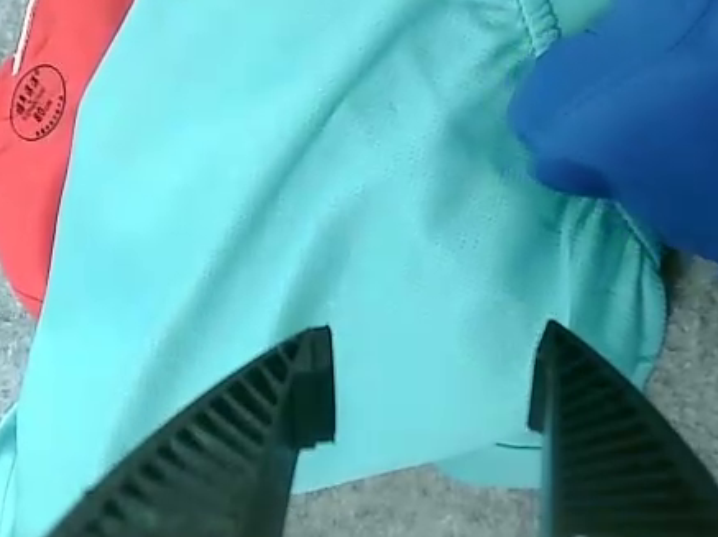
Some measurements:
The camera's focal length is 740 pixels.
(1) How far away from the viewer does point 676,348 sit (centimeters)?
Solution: 22 centimeters.
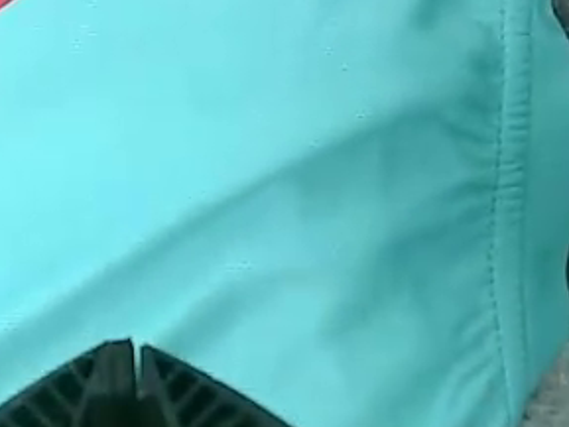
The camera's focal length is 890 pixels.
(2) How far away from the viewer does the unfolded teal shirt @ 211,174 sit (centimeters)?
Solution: 21 centimeters.
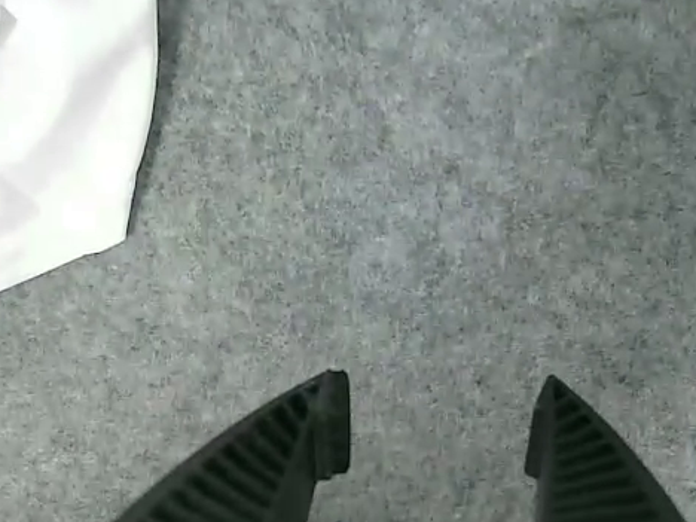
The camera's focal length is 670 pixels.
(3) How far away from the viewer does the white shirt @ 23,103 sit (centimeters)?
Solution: 24 centimeters.
